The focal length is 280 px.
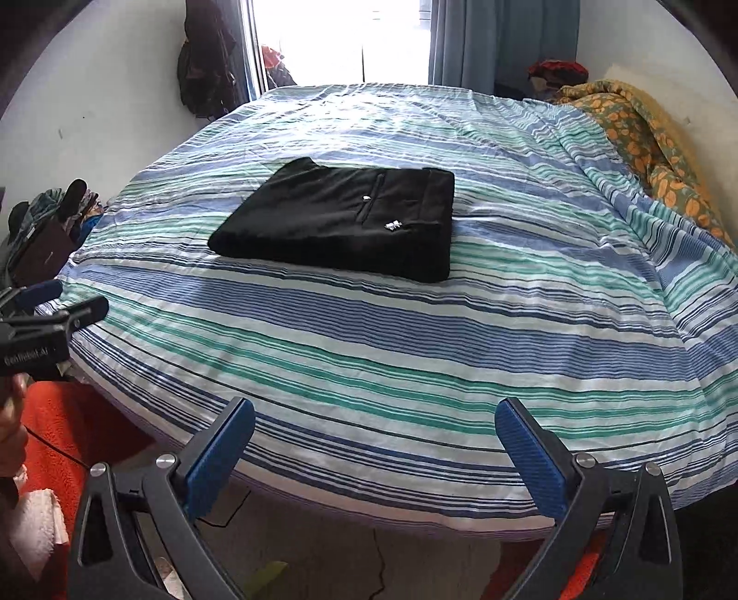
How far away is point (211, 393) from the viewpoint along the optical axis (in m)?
0.249

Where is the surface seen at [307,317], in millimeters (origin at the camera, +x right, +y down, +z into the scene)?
(-70, 1, 299)

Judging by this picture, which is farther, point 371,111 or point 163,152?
point 163,152

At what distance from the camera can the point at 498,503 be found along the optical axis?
0.597 ft

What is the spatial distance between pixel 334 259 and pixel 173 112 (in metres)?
2.577

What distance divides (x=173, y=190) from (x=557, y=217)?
0.867 m

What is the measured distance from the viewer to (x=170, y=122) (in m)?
1.489

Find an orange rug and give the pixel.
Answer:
(69, 438)

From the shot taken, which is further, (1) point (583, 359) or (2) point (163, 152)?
(2) point (163, 152)

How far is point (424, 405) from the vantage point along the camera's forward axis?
0.239 m

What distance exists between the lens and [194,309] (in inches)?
12.30

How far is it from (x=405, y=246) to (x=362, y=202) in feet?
0.347

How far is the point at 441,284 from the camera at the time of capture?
1.058 feet

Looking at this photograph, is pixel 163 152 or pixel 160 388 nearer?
pixel 160 388

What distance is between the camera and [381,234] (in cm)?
32.1

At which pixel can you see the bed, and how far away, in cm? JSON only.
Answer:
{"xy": [415, 350], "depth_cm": 27.1}

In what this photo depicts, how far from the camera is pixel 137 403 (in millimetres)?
241

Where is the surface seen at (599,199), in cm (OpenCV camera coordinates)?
(53.6, -27.7, 46.9)

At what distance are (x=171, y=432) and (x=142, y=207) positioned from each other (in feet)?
2.042
